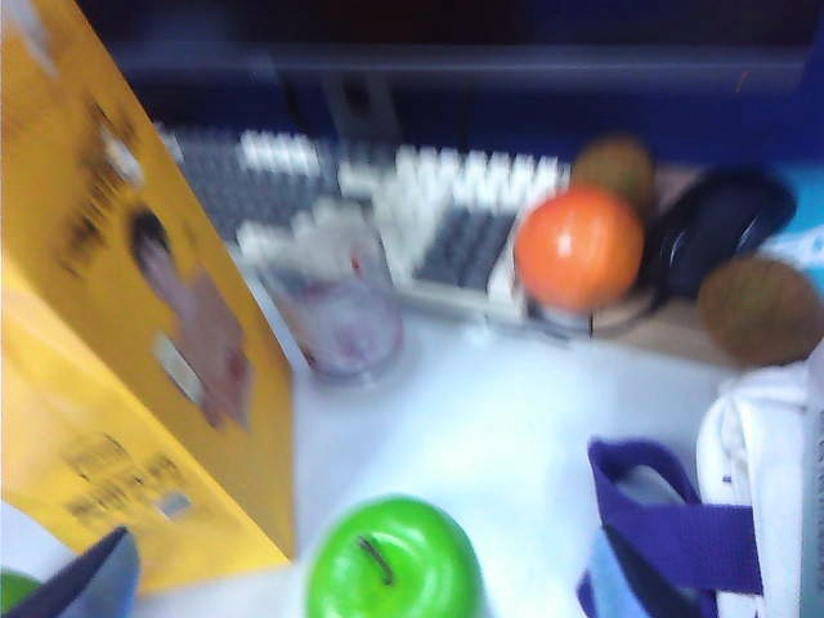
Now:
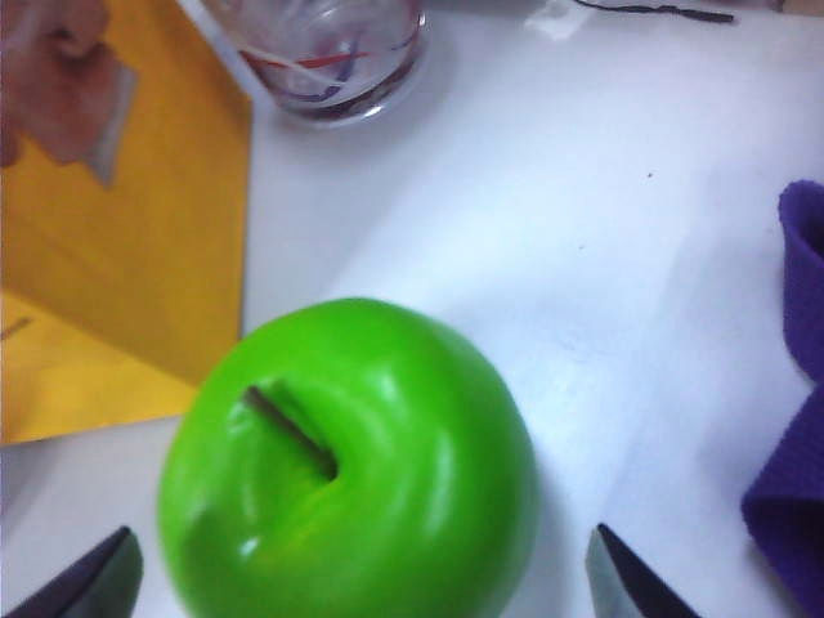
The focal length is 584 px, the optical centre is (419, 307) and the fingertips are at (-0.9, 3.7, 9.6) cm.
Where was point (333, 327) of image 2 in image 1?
[390, 510]
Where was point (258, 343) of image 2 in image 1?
[351, 518]
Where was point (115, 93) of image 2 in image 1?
[247, 378]
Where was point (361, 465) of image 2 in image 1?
[408, 574]
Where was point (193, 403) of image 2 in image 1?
[315, 551]
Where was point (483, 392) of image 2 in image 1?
[460, 540]
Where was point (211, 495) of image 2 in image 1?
[337, 593]
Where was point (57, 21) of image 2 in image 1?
[230, 347]
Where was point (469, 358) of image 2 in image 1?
[453, 524]
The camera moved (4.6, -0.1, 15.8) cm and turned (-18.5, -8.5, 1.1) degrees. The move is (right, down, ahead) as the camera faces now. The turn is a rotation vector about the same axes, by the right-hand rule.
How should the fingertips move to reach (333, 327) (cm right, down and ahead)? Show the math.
Same point in image 1: (390, 510)
Lens distortion: small
Corrected for the turn = (390, 510) rotated by (18.5, 8.5, -1.1) degrees = (479, 314)
Parallax in x = 479 − 333 = 146 px
Pixels from centre = 479 − 419 = 60 px
Depth = (focal length × move right − pixels from centre × move ahead) / parallax = (584 × 4.6 − 60 × 15.8) / 146 = (2686.4 − 948) / 146 = 1738.4 / 146 = 11.9 cm
Right of the camera = (x − centre x) × depth / focal length = (333 − 419) × 11.9 / 584 = -1.8 cm
Down from the camera = (y − centre y) × depth / focal length = (327 − 307) × 11.9 / 584 = 0.4 cm
Offset = (right, down, depth) − fingertips = (-1.8, 0.4, 11.9) − (-0.9, 3.7, 9.6) = (-0.9, -3.3, 2.3) cm
Between the fingers? no
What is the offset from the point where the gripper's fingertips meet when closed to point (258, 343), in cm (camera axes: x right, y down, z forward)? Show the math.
Same point in image 1: (351, 518)
Lens distortion: small
Corrected for the turn = (351, 518) rotated by (18.5, 8.5, -1.1) degrees = (442, 320)
Parallax in x = 442 − 258 = 184 px
Pixels from centre = 442 − 419 = 23 px
Depth = (focal length × move right − pixels from centre × move ahead) / parallax = (584 × 4.6 − 23 × 15.8) / 184 = (2686.4 − 363.4) / 184 = 2323 / 184 = 12.6 cm
Right of the camera = (x − centre x) × depth / focal length = (258 − 419) × 12.6 / 584 = -3.5 cm
Down from the camera = (y − centre y) × depth / focal length = (343 − 307) × 12.6 / 584 = 0.8 cm
Offset = (right, down, depth) − fingertips = (-3.5, 0.8, 12.6) − (-0.9, 3.7, 9.6) = (-2.6, -2.9, 3.0) cm
Between the fingers? no
